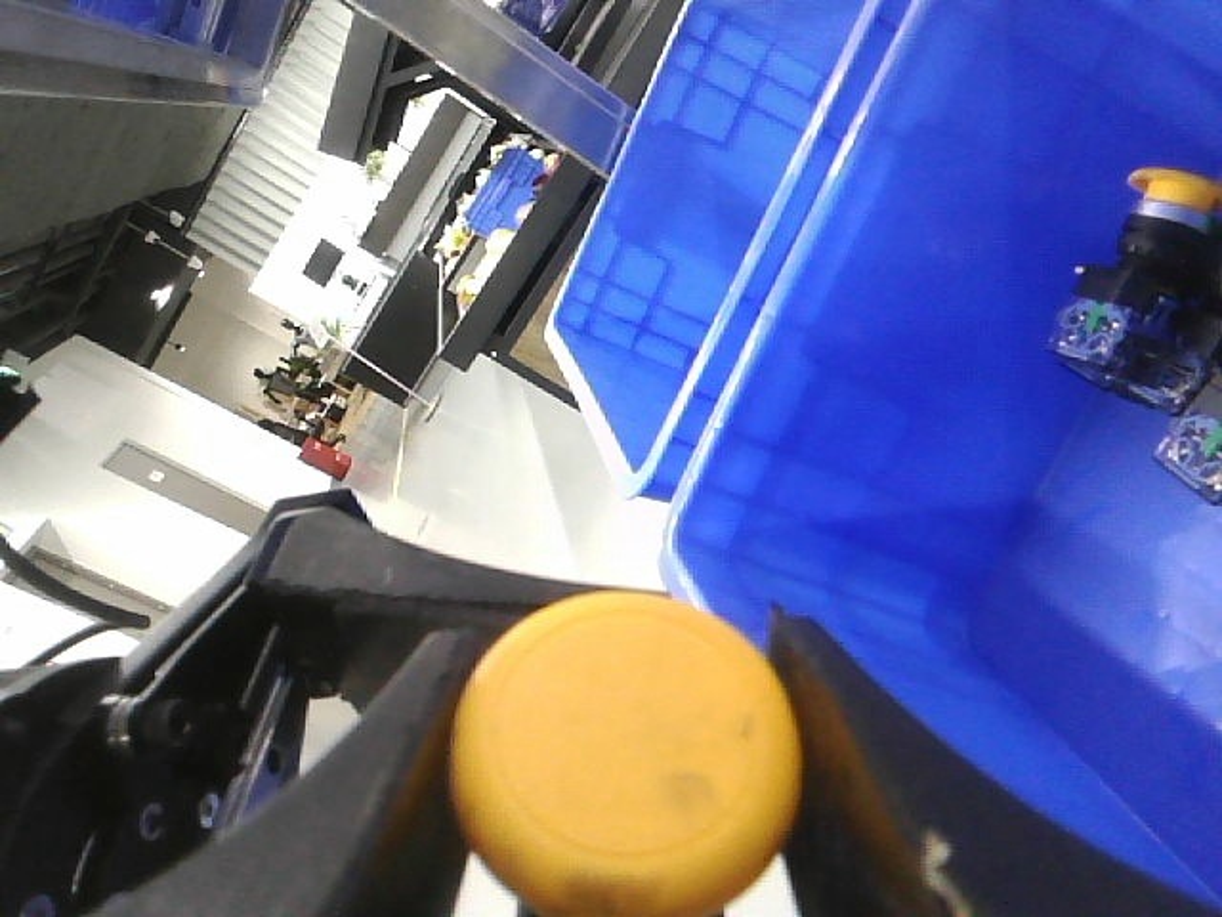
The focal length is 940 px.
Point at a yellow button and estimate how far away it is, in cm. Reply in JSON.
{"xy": [625, 768], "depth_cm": 9.5}
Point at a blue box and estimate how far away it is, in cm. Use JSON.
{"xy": [909, 482], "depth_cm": 43.2}
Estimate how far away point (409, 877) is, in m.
0.083
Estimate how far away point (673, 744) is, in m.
0.097
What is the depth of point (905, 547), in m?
0.442
